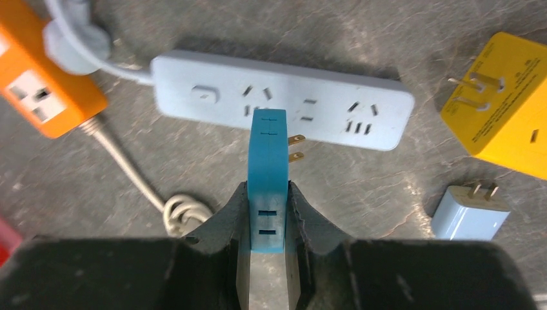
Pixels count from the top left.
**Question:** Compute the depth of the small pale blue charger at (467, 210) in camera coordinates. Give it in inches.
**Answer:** Somewhere near 8.3 inches.

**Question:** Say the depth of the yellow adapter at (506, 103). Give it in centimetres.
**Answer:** The camera is 14.3 centimetres from the yellow adapter at (506, 103).

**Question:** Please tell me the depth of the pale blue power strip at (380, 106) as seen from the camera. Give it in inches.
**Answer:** Approximately 7.0 inches.

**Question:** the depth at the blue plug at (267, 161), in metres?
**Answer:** About 0.113 metres.

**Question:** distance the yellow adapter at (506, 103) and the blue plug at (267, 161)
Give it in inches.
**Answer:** They're about 5.1 inches apart.

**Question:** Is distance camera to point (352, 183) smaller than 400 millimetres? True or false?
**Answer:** true

